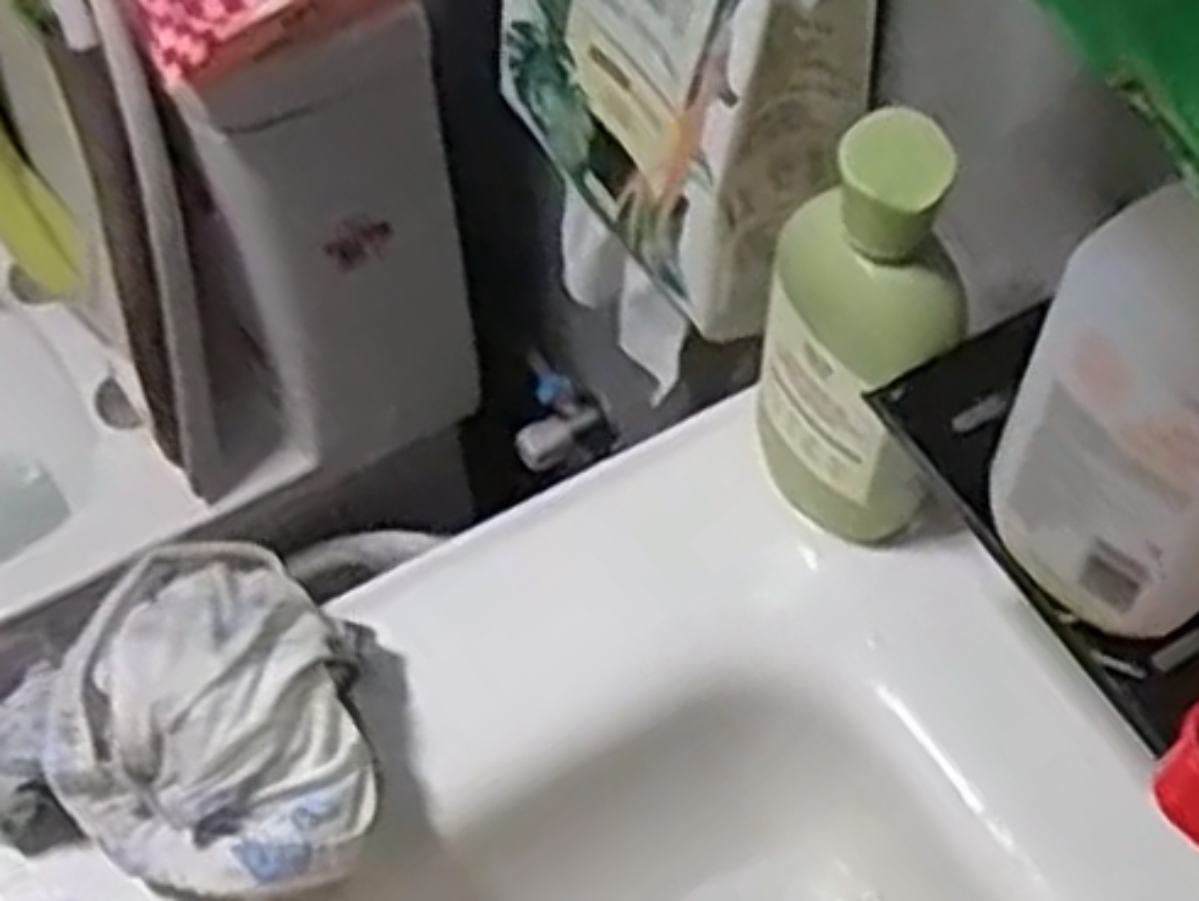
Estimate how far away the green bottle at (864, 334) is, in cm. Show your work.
Opposite edges: (894, 105), (837, 537)
Real size ≈ 17.2 cm
Apparent size = √((894 − 837)² + (537 − 105)²) = 436 px
Focal length ≈ 1640 px
Depth = focal length × real size / apparent size = 1640 × 17.2 / 436 = 64.7 cm
